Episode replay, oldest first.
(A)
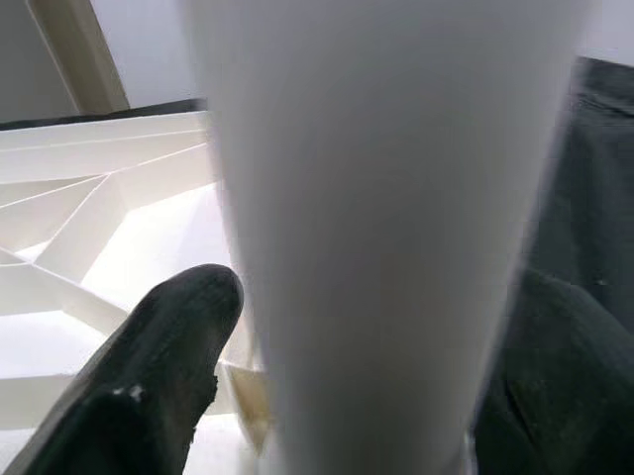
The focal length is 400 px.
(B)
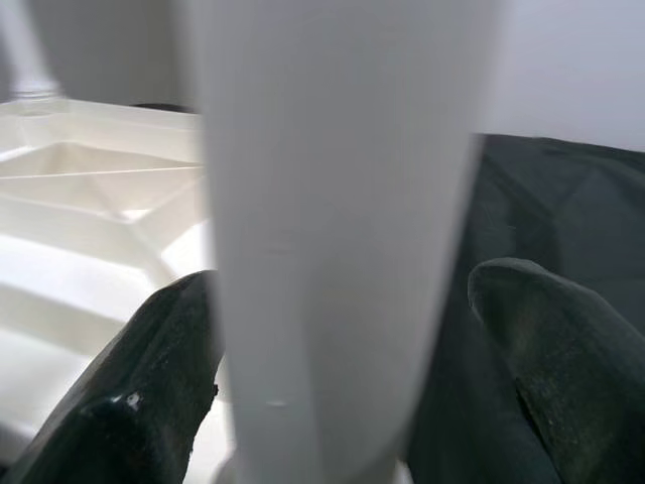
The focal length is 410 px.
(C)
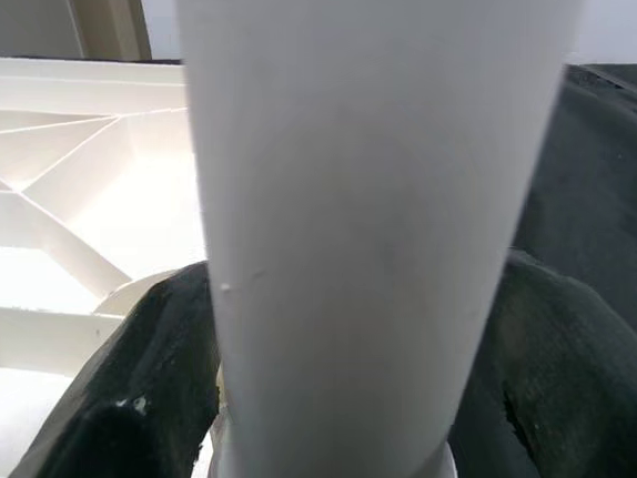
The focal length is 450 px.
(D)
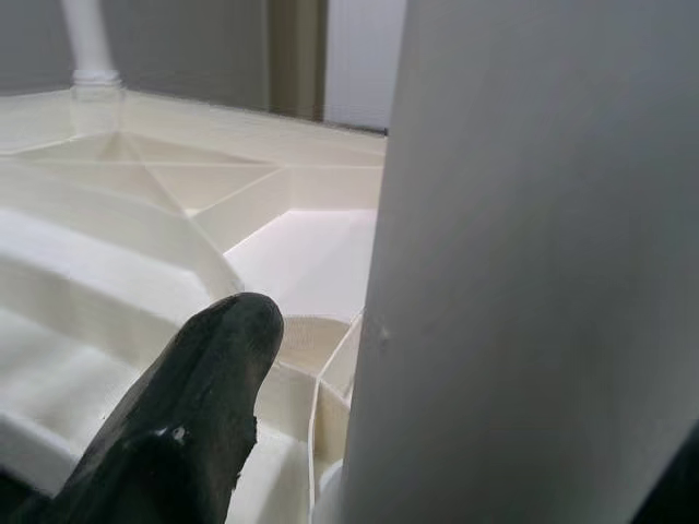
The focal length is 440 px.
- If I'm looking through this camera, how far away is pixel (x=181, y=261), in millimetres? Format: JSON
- {"result_mm": 206}
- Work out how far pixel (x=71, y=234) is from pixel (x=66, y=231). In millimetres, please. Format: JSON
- {"result_mm": 5}
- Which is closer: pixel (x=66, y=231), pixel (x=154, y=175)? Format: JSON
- {"result": "pixel (x=66, y=231)"}
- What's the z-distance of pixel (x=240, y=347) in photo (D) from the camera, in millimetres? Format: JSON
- {"result_mm": 76}
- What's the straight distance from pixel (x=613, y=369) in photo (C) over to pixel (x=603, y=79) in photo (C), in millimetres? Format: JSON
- {"result_mm": 456}
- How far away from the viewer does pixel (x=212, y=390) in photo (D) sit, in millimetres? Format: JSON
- {"result_mm": 65}
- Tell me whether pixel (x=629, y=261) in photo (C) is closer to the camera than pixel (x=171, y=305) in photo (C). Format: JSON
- {"result": false}
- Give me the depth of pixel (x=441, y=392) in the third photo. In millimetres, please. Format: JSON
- {"result_mm": 65}
